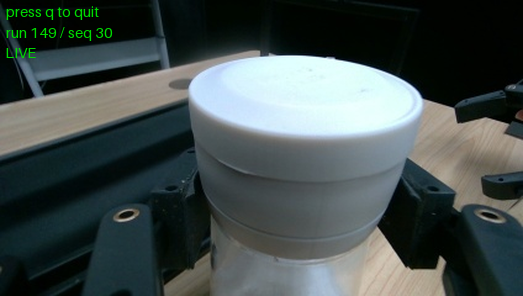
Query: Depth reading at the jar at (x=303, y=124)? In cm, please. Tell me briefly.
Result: Maybe 5.3 centimeters.
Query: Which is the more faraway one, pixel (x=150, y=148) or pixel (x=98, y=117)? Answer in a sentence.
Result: Pixel (x=98, y=117) is the more distant one.
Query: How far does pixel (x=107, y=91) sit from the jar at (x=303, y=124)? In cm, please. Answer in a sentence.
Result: My estimate is 40.5 centimeters.
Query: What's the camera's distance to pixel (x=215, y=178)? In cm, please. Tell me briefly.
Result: Roughly 6.5 centimeters from the viewpoint.
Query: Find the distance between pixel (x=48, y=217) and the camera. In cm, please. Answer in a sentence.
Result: I'd estimate 19.5 centimeters.
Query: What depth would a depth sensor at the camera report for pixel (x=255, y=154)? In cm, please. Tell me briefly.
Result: 5.4 centimeters.
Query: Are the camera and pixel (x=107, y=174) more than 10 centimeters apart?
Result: Yes
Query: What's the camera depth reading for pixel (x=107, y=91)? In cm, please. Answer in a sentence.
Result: Pixel (x=107, y=91) sits about 37.9 centimeters away.
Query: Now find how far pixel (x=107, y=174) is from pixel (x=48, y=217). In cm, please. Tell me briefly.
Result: Estimated: 5.3 centimeters.
